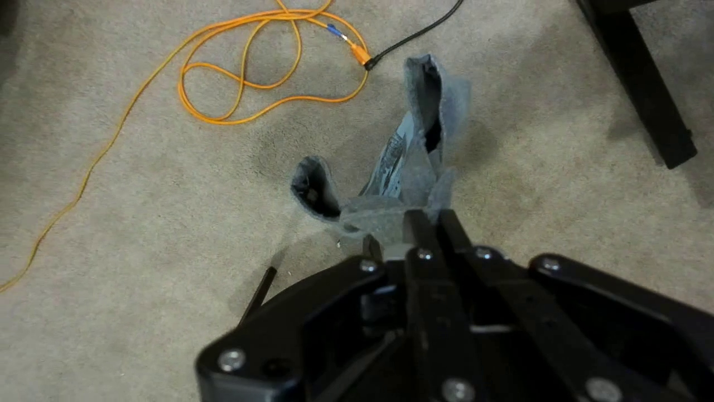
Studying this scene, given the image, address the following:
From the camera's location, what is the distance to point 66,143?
1211mm

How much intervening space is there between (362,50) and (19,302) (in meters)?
1.395

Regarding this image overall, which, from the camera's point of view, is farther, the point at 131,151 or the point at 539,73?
the point at 131,151

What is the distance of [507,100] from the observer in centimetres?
113.0

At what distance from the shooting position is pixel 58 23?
1.120 metres

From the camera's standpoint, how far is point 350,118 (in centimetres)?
115.8

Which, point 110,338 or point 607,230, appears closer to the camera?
point 607,230

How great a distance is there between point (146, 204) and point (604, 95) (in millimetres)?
1362

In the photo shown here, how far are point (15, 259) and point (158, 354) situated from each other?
547mm

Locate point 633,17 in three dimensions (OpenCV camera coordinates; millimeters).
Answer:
(711, -479, 1062)

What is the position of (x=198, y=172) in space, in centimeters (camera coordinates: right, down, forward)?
(-48.0, -8.9, 121.9)

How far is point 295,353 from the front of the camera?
0.289 ft

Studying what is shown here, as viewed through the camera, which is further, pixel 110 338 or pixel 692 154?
pixel 110 338

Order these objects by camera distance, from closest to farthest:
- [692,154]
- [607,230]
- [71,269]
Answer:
[692,154]
[607,230]
[71,269]

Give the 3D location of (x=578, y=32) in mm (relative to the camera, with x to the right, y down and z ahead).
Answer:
(574, -444, 1073)

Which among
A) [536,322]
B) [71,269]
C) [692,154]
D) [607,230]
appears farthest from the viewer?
[71,269]

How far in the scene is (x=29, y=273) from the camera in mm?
1336

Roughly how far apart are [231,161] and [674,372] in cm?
121.2

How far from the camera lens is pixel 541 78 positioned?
1110mm

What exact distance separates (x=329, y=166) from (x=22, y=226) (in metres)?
0.997

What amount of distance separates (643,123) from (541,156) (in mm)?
258

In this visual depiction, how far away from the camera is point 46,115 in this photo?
1.191 meters

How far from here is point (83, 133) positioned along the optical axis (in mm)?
1200
